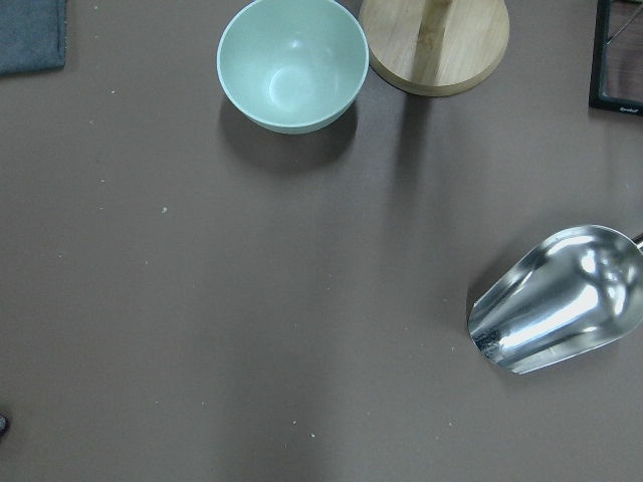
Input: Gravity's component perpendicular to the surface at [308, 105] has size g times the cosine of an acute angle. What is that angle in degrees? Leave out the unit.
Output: 6
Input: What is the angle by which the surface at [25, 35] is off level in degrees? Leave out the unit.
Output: 2
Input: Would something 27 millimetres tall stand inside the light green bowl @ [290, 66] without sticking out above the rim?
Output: yes
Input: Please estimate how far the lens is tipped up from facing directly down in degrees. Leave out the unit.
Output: 12
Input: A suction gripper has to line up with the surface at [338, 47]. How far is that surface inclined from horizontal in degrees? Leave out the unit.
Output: 57
